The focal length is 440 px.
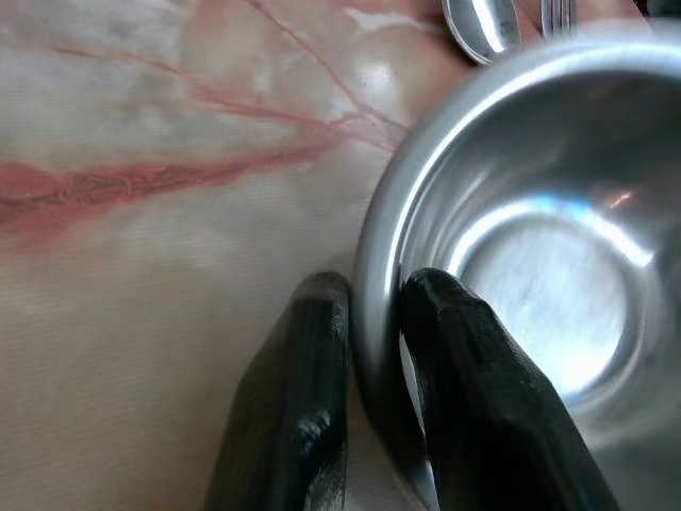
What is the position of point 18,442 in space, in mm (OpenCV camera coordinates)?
(-69, 40, 90)

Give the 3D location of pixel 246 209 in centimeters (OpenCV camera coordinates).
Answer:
(-2.9, -1.4, 12.8)

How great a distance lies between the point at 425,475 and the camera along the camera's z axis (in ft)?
0.248

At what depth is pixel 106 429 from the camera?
95mm

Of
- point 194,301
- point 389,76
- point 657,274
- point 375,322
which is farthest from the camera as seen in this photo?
point 389,76

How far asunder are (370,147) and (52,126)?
0.097 meters

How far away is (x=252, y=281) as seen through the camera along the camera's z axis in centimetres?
11.8

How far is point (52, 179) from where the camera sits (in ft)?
0.376

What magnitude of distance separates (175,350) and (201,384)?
0.036 ft

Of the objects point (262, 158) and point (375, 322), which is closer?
point (375, 322)

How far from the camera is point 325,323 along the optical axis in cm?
6.9

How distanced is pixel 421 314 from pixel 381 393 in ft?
0.056

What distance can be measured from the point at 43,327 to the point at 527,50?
0.416ft

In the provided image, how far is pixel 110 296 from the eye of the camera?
10.7cm

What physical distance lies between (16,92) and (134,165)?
39mm

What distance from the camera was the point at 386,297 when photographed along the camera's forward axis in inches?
3.38

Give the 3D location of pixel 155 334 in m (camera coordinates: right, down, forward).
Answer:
(-0.047, 0.020, 0.106)

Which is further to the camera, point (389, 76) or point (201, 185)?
point (389, 76)

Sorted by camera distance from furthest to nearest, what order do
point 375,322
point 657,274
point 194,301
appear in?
1. point 657,274
2. point 194,301
3. point 375,322

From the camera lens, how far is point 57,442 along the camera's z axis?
92 millimetres

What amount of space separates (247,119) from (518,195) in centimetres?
9.1

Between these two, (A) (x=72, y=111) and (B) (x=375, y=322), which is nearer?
(B) (x=375, y=322)

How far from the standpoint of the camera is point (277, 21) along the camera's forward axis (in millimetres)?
167
